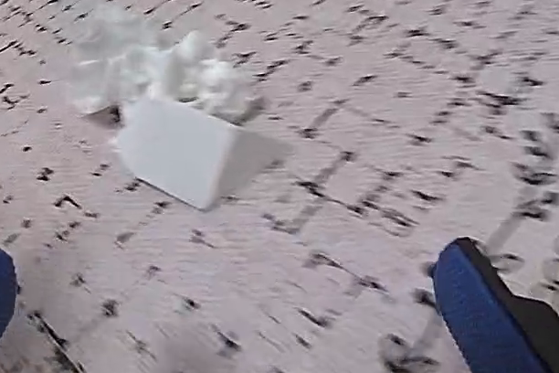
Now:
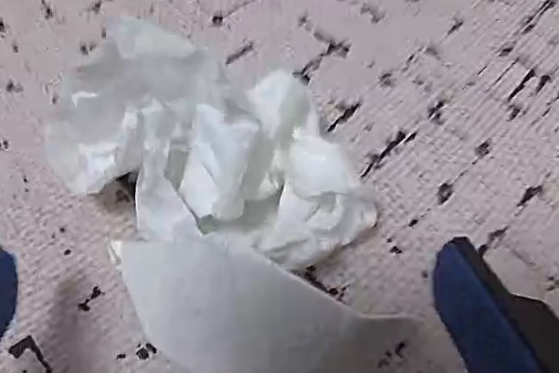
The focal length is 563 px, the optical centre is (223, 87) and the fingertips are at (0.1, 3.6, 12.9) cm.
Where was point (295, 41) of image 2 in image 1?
[214, 27]
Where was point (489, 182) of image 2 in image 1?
[335, 77]
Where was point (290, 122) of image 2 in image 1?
[201, 55]
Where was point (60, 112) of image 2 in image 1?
[74, 73]
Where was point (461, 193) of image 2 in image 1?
[315, 85]
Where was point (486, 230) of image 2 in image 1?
[332, 100]
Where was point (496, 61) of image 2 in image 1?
[347, 15]
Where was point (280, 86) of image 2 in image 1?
[194, 36]
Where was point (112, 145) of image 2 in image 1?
[104, 87]
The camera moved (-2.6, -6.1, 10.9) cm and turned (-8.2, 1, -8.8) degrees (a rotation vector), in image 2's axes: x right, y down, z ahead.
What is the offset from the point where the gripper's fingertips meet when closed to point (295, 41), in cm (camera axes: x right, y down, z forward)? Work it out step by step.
In image 1: (214, 27)
Lens distortion: small
Corrected for the turn = (214, 27) rotated by (8.2, -1, 8.8) degrees = (220, -58)
Shift in y = -58 − 41 = -99 px
Pixels from centre = -58 − 87 = -145 px
Depth = (focal length × move down − pixels from centre × move ahead) / shift = (563 × (-6.1) − (-145) × 10.9) / (-99) = (-3434.3 − (-1580.5)) / (-99) = -1853.8 / (-99) = 18.7 cm
Right of the camera = (x − centre x) × depth / focal length = (295 − 223) × 18.7 / 563 = 2.4 cm
Down from the camera = (y − centre y) × depth / focal length = (41 − 87) × 18.7 / 563 = -1.5 cm
Offset = (right, down, depth) − fingertips = (2.4, -1.5, 18.7) − (0.1, 3.6, 12.9) = (2.3, -5.1, 5.8) cm
Between the fingers? no
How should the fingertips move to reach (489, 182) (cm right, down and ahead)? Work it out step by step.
In image 1: (335, 77)
Lens distortion: significant, but it mostly cancels in the depth
Corrected for the turn = (335, 77) rotated by (8.2, -1, 8.8) degrees = (332, 13)
Shift in y = 13 − 182 = -169 px
Pixels from centre = 13 − 87 = -74 px
Depth = (focal length × move down − pixels from centre × move ahead) / shift = (563 × (-6.1) − (-74) × 10.9) / (-169) = (-3434.3 − (-806.6)) / (-169) = -2627.7 / (-169) = 15.5 cm
Right of the camera ≈ 8.0 cm
Down from the camera ≈ 2.9 cm
Offset = (right, down, depth) − fingertips = (8.0, 2.9, 15.5) − (0.1, 3.6, 12.9) = (7.9, -0.7, 2.6) cm
Between the fingers? no
